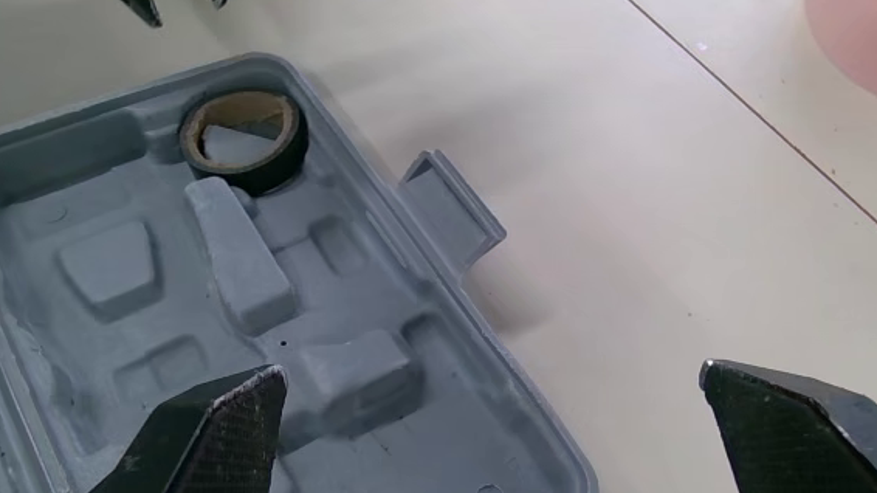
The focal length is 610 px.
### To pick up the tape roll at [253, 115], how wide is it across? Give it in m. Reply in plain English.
The true width of the tape roll at [253, 115] is 0.04 m.

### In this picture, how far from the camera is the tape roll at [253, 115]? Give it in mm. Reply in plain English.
In camera coordinates, the tape roll at [253, 115] has a depth of 224 mm.

